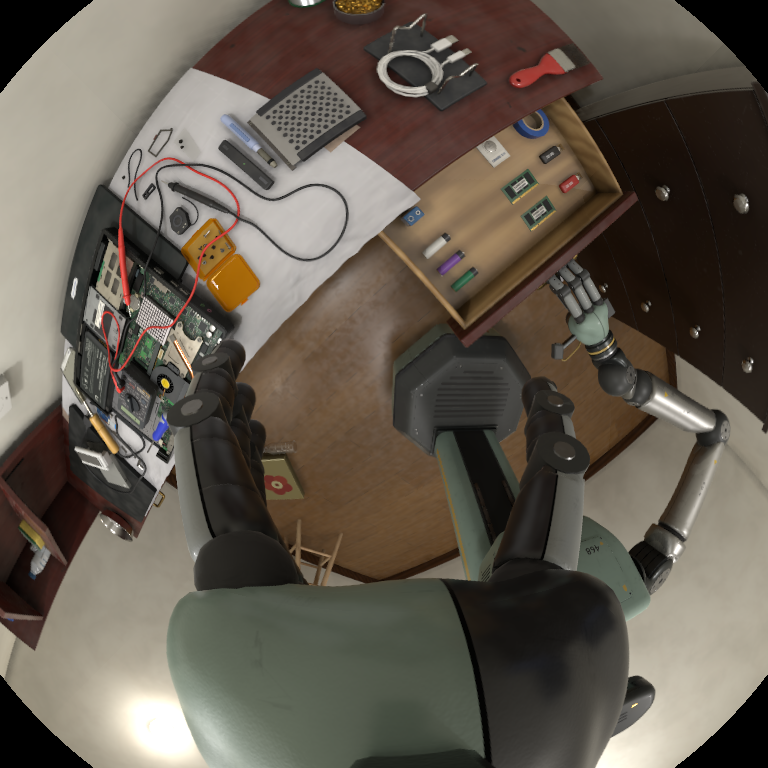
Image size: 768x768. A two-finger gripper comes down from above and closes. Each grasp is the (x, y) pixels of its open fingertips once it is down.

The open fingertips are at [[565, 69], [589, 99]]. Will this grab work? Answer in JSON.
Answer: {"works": false, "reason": "finger_hits_object"}

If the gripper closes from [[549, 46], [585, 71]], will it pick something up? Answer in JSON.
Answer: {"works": true}

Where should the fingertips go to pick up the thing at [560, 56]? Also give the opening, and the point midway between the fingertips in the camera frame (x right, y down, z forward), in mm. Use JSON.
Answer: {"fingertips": [[533, 51], [562, 83]], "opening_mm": 59, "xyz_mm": [214, -413, 165]}

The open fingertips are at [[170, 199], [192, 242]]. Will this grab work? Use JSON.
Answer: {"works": true}

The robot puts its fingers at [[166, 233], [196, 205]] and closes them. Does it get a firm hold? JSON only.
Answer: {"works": false, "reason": "blocked"}

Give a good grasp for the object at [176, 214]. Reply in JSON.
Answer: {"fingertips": [[172, 197], [190, 244]]}

